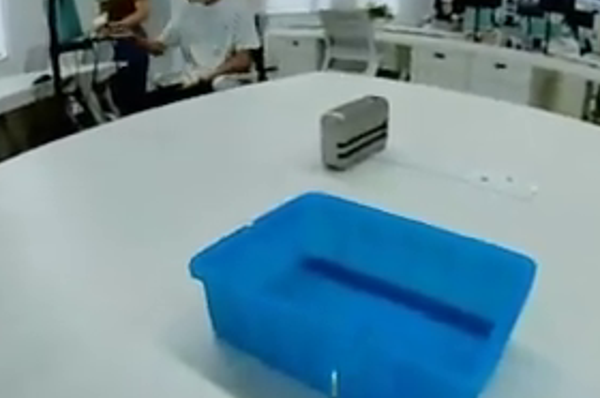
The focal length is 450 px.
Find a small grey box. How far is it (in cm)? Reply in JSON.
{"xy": [354, 129], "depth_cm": 50.2}
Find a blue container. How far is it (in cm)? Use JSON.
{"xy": [386, 300], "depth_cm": 30.2}
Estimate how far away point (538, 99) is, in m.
2.384
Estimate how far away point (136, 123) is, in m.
0.731
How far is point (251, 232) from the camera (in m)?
0.278
